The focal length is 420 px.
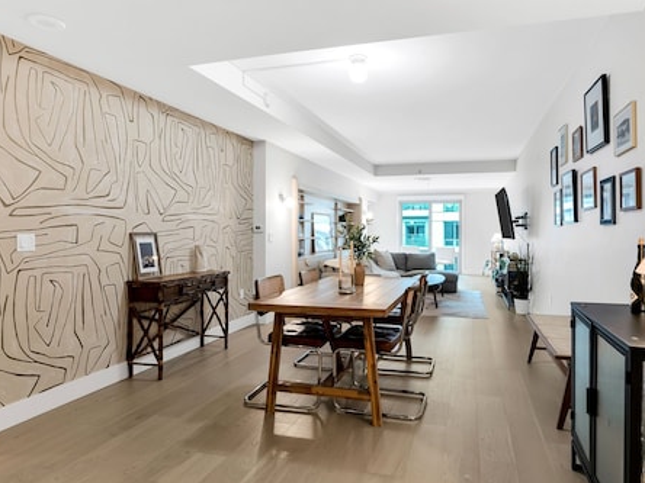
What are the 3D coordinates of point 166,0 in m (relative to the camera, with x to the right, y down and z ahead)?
(-0.79, -1.23, 2.17)

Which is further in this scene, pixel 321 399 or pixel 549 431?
pixel 321 399

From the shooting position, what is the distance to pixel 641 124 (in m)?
1.99

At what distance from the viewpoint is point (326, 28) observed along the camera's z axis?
7.83ft

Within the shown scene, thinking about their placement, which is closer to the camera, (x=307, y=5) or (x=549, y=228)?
(x=307, y=5)

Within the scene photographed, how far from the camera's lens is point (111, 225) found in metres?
3.52

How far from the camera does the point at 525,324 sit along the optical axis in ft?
17.5

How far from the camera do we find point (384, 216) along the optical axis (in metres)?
12.4

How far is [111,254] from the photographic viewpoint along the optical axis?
354cm

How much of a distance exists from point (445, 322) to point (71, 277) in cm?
419

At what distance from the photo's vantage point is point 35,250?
2953mm

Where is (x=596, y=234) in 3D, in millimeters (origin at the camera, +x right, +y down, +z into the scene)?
(1864, -51, 2715)

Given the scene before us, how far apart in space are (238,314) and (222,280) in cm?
87

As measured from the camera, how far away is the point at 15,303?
2.84 metres

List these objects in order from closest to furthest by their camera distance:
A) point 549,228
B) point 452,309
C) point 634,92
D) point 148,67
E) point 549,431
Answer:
point 634,92 < point 549,431 < point 148,67 < point 549,228 < point 452,309

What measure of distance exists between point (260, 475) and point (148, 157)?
9.37ft

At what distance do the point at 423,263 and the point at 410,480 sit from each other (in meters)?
6.96

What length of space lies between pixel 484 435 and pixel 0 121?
11.5 feet

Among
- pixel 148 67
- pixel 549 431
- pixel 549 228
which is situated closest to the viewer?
pixel 549 431

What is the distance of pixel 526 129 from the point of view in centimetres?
540

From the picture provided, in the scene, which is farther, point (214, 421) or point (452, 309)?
point (452, 309)

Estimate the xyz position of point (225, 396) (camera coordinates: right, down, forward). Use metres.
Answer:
(-0.70, 1.14, 3.21)

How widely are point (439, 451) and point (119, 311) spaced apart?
8.99 ft
